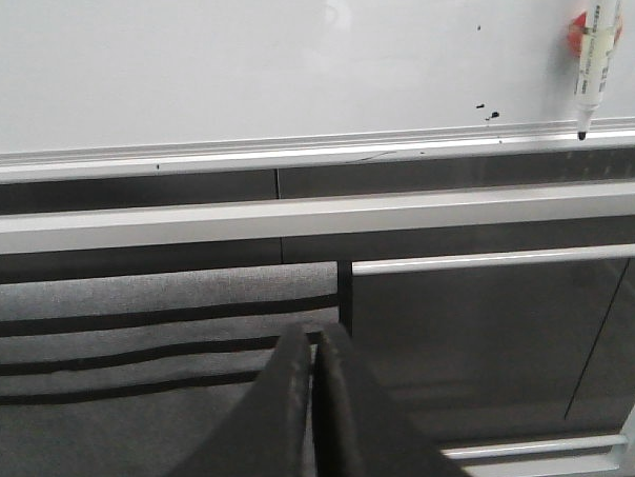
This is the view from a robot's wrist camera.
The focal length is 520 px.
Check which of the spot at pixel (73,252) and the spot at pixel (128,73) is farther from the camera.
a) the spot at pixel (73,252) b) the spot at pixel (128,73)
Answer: a)
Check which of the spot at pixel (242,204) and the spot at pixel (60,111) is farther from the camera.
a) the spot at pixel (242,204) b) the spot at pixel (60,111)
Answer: a)
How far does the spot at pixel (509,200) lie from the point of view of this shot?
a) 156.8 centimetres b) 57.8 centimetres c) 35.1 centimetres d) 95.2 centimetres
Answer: c)
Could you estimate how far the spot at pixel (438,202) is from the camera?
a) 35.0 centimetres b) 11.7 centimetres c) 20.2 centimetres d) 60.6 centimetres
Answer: a)
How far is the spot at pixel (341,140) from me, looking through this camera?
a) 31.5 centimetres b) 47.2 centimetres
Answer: a)
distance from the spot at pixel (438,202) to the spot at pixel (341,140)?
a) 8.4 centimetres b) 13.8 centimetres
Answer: a)
